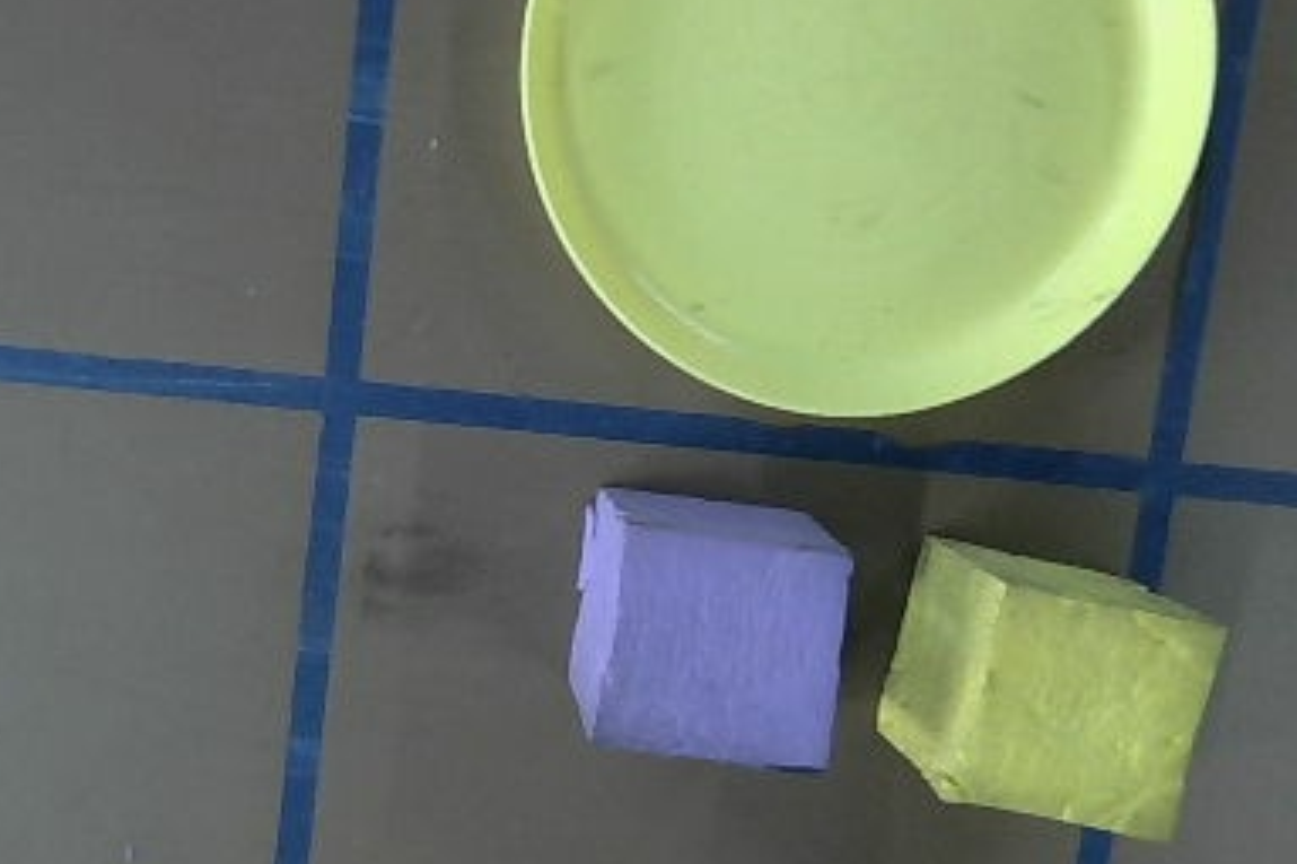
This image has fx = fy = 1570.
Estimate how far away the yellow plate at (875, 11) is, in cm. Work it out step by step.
Actual span ≈ 18.3 cm
Edge pixels: (523, 59), (1214, 59)
Span in the image = 1214 - 523 = 691 px
Distance = focal length · actual span / span in the image = 1570 · 18.3 / 691 = 41.6 cm
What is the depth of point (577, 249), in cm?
41.8
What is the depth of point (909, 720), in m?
0.43
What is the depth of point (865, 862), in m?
0.47
